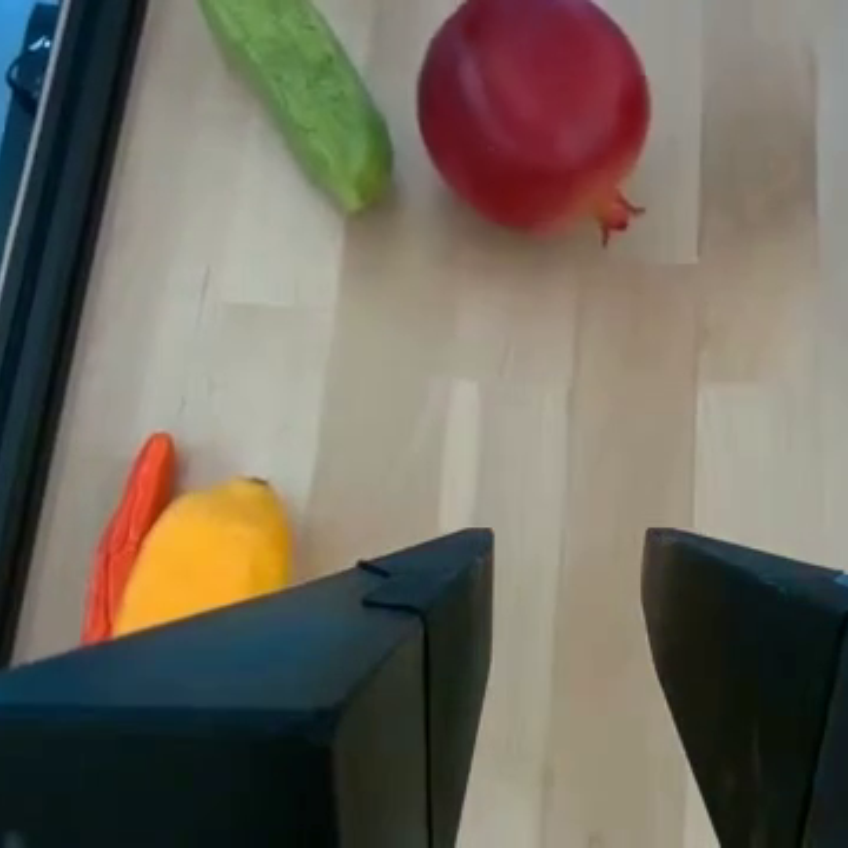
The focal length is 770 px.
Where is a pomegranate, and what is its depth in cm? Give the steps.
Location: (533, 109)
Edges: (418, 121), (648, 121)
Size in pixels = 648 - 418 = 230 px
True size: about 7.8 cm
Depth = focal length * true size / size in pixels = 770 * 7.8 / 230 = 26.1 cm
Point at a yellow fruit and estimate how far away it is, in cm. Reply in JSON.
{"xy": [201, 552], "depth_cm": 23.1}
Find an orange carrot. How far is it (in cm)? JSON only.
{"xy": [133, 531], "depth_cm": 25.8}
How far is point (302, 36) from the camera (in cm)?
28.9
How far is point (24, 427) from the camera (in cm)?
27.2
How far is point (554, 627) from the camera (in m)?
0.27
